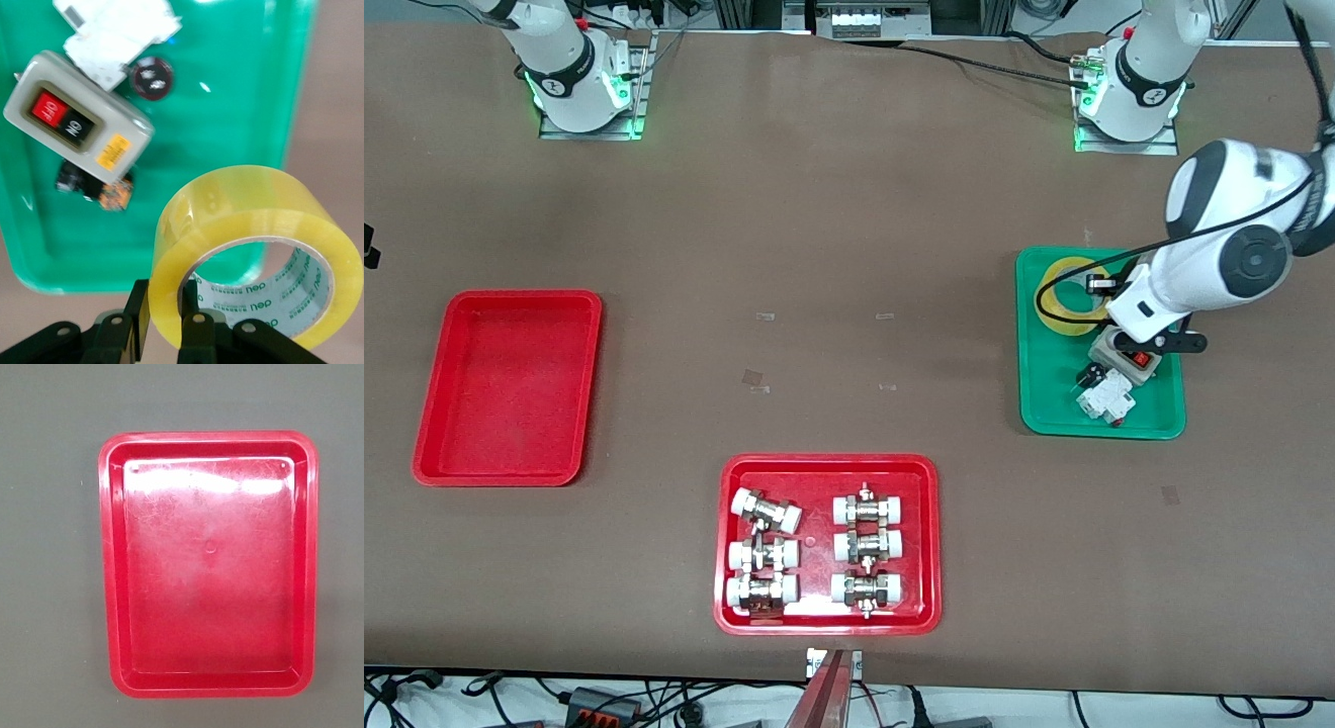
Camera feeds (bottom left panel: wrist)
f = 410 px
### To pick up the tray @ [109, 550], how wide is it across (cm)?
about 26.8 centimeters

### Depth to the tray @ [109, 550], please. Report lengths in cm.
about 50.7 centimeters

